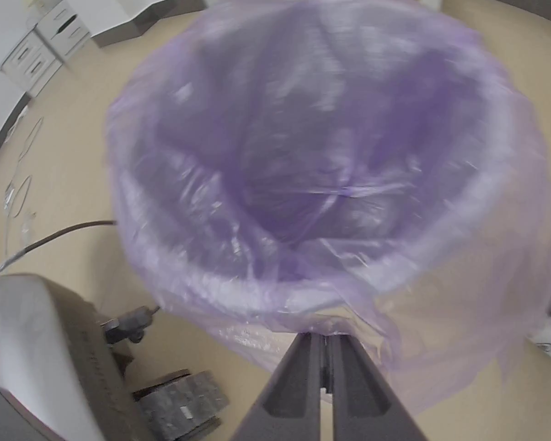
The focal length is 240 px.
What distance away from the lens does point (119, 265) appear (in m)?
0.433

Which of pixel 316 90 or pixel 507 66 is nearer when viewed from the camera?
pixel 316 90

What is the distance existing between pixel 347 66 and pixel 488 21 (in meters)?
0.745

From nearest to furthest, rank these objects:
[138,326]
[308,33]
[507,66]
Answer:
[308,33] < [138,326] < [507,66]

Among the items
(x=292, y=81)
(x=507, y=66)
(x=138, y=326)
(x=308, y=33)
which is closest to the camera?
(x=308, y=33)

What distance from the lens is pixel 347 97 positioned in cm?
18.4

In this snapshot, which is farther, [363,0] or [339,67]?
[339,67]

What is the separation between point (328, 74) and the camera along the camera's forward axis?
0.169 meters

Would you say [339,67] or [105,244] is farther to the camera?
[105,244]

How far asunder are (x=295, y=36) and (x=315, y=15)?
2.2cm

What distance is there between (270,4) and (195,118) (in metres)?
0.105

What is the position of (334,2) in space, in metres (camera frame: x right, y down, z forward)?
(0.035, -0.156, 0.127)

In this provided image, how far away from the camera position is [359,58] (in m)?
0.143

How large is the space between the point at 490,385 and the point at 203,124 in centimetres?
43.4

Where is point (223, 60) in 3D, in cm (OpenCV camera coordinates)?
(-4.7, -12.7, 17.0)

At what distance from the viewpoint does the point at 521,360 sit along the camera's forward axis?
18.0 centimetres

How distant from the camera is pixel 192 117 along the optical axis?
170 mm

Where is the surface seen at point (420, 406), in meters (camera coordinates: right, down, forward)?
(0.159, 0.228, 0.206)

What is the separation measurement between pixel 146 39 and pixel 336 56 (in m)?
1.165

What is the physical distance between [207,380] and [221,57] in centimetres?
36.1

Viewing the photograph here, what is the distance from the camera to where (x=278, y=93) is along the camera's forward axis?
0.193 m

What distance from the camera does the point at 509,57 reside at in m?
0.314

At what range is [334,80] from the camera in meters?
0.173
